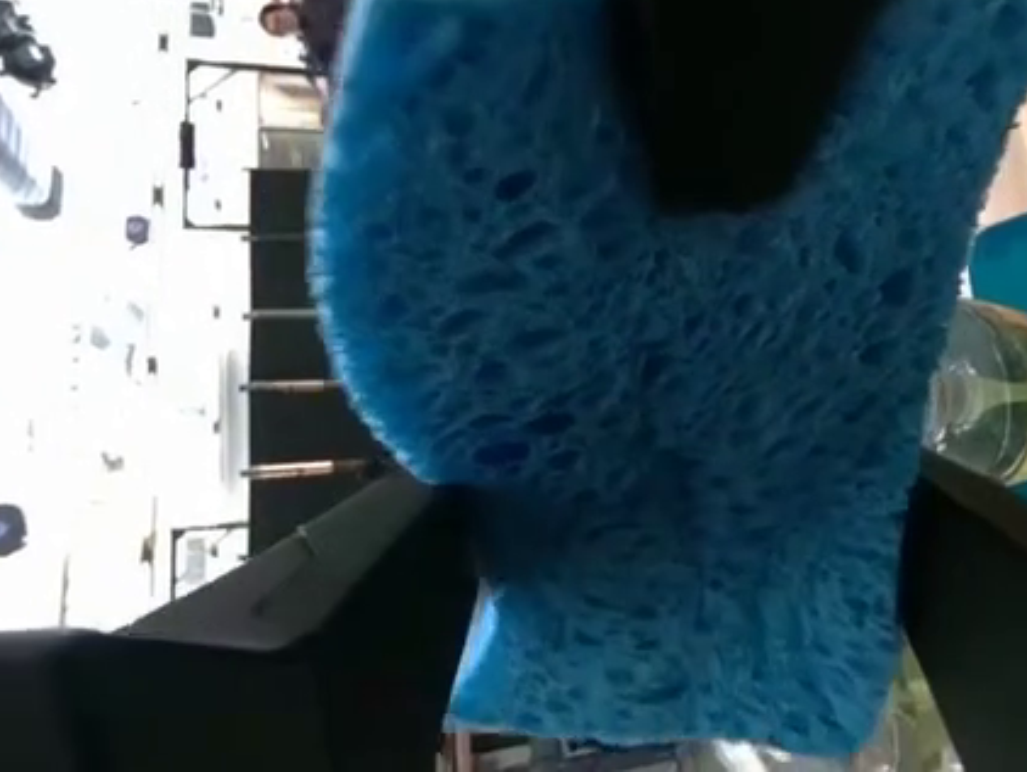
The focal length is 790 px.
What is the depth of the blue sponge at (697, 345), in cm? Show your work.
Actual size ≈ 6.3 cm
Endpoints: (323, 323), (935, 359)
Apparent size = sqrt((935 - 323)^2 + (359 - 323)^2) = 613 px
Distance = focal length * actual size / apparent size = 790 * 6.3 / 613 = 8.1 cm
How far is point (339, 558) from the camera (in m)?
0.068
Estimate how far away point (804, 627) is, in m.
0.101
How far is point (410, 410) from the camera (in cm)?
7.9
